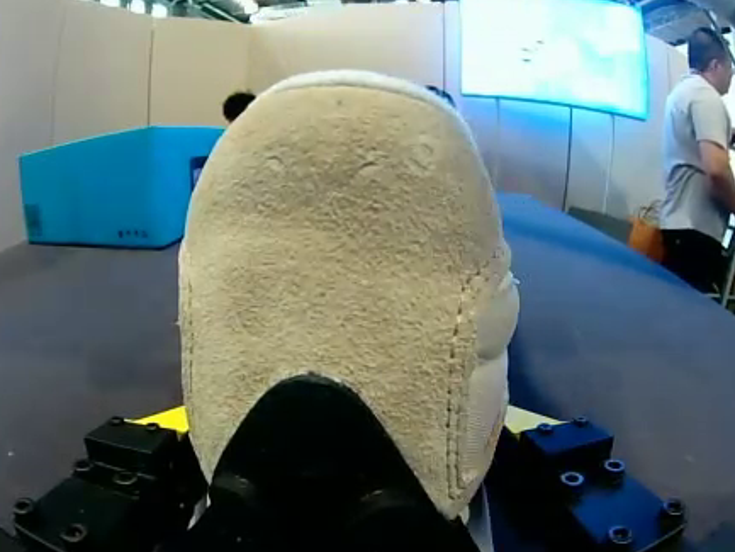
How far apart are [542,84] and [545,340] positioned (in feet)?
6.07

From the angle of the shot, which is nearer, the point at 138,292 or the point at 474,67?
the point at 138,292

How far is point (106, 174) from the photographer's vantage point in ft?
1.07

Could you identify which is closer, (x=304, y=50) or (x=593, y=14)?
(x=593, y=14)

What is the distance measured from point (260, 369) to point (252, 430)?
1.3 cm

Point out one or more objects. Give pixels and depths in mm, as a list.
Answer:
- blue box [111,187]: 334 mm

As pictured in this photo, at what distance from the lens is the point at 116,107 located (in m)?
1.66

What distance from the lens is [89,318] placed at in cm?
20.4

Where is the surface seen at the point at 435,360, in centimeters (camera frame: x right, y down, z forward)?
(1.4, 1.8, 7.2)

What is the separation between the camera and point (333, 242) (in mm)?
73

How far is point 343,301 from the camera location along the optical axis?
0.237 feet

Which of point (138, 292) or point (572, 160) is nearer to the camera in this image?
point (138, 292)

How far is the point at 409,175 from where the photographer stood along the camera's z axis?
73mm

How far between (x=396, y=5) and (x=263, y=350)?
2.52 metres

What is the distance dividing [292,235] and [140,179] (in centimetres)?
36.2

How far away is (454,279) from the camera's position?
0.08 m

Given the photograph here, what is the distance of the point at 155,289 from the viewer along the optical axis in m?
0.26

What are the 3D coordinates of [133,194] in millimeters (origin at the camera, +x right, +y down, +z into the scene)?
(-265, -91, 337)
